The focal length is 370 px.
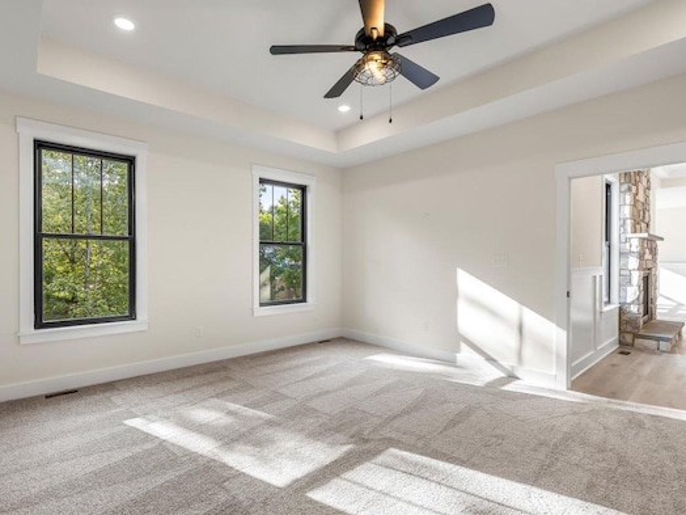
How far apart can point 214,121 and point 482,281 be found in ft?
11.7

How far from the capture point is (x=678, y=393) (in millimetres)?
3810

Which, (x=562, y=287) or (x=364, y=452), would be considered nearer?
(x=364, y=452)

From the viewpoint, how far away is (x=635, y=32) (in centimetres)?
293

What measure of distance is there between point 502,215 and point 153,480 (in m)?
4.09

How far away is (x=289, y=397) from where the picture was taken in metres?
3.44

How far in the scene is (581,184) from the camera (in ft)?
15.7

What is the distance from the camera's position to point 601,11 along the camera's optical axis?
2907 millimetres

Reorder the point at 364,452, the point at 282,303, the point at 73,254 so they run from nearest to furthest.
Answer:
the point at 364,452 < the point at 73,254 < the point at 282,303

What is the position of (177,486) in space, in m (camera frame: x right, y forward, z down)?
(-0.94, 2.04, 1.30)

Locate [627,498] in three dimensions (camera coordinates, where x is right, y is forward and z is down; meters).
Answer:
(1.53, 2.15, 1.30)

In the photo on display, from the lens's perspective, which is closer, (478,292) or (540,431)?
(540,431)

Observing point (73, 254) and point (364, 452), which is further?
point (73, 254)

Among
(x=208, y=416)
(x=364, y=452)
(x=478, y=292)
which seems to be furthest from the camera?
(x=478, y=292)

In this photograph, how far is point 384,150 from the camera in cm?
518

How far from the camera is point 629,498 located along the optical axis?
7.05ft

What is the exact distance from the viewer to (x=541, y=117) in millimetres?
4065

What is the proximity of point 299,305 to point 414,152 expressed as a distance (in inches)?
107

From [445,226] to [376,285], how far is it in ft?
4.63

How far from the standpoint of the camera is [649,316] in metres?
6.85

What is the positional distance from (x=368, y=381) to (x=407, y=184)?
2749 mm

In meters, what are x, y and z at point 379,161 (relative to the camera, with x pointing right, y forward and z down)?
(0.51, 5.65, -1.43)

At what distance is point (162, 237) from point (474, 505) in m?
3.79
